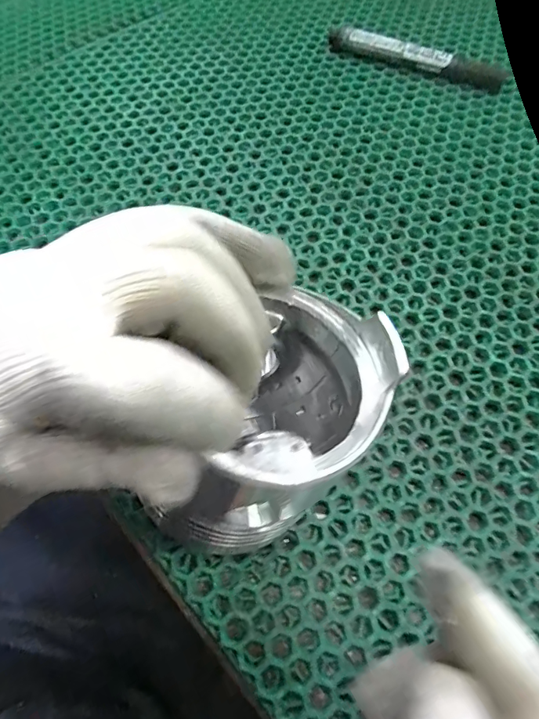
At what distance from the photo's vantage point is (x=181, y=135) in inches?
13.38

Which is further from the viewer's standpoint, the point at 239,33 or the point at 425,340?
the point at 239,33

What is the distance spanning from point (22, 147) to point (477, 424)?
359 millimetres

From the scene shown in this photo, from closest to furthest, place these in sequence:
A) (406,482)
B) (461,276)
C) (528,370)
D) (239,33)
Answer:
(406,482), (528,370), (461,276), (239,33)

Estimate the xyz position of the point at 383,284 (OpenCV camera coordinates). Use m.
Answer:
(0.070, -0.046, 0.279)

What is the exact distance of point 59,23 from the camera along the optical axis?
1.326 ft

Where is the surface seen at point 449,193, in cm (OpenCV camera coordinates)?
(12.3, -11.4, 31.2)

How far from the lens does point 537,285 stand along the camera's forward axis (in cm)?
27.8

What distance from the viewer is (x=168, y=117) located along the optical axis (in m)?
0.349

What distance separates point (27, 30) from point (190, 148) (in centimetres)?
21.3

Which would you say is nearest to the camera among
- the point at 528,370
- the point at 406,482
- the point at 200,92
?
the point at 406,482

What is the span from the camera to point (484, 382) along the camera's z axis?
25.0 centimetres

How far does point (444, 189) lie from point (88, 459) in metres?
0.291

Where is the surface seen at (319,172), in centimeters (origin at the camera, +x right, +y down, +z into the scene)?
(3.5, -13.2, 32.3)

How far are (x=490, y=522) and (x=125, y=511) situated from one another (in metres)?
0.176

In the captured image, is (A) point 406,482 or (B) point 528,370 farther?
(B) point 528,370

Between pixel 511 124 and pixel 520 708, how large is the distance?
36.6 cm

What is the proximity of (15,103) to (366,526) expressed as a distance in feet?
1.288

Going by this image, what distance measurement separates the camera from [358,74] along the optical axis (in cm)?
37.1

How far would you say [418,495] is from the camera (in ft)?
0.739

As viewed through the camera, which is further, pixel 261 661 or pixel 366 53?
pixel 366 53

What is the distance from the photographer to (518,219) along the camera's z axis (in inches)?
11.87

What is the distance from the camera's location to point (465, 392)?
0.811 ft
